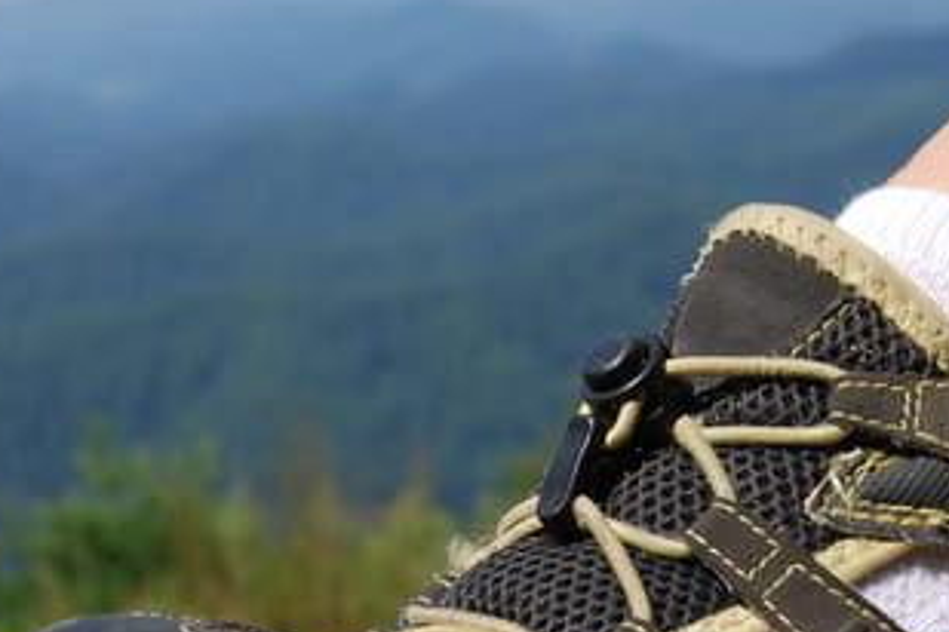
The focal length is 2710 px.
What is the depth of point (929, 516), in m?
0.512
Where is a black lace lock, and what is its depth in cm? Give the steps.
Location: (597, 418)
Endpoints: (545, 526), (652, 335)
Size in pixels = √((652 − 545)² + (526 − 335)²) = 219 px
Actual size ≈ 4.3 cm
Depth = focal length × actual size ÷ size in pixels = 2710 × 4.3 ÷ 219 = 53.2 cm
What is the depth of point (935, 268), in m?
0.535
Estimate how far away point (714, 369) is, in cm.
53.2
